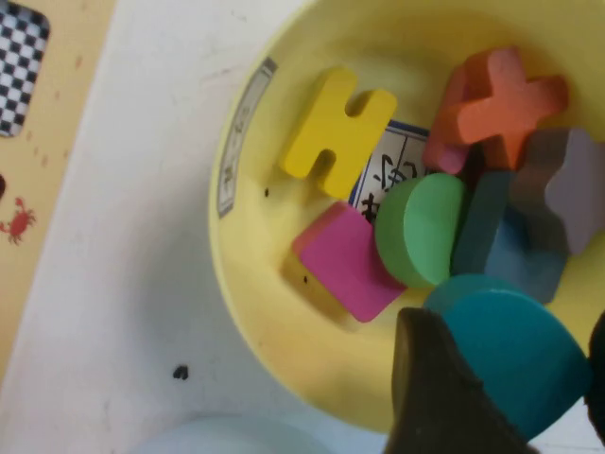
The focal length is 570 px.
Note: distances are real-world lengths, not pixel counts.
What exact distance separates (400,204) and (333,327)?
4.2 centimetres

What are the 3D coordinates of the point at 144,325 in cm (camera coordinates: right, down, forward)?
(-4.8, 2.8, 17.4)

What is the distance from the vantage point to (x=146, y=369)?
0.578 ft

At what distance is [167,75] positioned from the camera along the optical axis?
0.535ft

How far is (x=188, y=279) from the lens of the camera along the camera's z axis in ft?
0.573

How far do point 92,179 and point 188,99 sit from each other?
3.6 centimetres

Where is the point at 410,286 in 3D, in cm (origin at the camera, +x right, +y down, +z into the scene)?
(3.2, 1.6, 17.2)

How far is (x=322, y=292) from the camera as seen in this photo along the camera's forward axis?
0.174m

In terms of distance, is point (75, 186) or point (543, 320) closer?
point (543, 320)

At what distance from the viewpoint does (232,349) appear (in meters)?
0.179

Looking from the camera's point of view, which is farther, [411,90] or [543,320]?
[411,90]

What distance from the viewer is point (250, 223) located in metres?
0.161

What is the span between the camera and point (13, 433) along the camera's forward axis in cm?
17.4

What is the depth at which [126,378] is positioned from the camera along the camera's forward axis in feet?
0.576

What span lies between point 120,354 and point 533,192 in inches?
4.97

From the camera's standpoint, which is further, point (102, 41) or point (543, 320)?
point (102, 41)

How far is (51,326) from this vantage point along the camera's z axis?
171 mm

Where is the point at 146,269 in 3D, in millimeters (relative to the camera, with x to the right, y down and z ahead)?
(-47, 11, 172)

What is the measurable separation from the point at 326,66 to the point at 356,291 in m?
0.065

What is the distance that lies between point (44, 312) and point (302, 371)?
7.9 cm

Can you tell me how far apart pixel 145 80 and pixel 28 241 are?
2.23 inches
